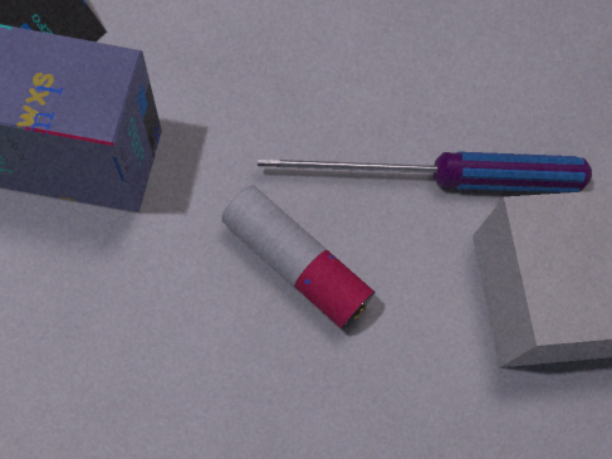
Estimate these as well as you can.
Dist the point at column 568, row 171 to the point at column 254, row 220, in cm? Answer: 14.4 centimetres.
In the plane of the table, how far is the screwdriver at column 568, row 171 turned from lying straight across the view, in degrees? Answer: 0 degrees.
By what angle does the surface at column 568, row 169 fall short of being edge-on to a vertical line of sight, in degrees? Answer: 82 degrees.
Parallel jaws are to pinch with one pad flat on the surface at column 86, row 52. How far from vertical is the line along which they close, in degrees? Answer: 0 degrees.
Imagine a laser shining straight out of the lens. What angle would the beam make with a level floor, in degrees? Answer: 66 degrees.
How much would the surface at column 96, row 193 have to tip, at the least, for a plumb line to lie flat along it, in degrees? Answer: 0 degrees.
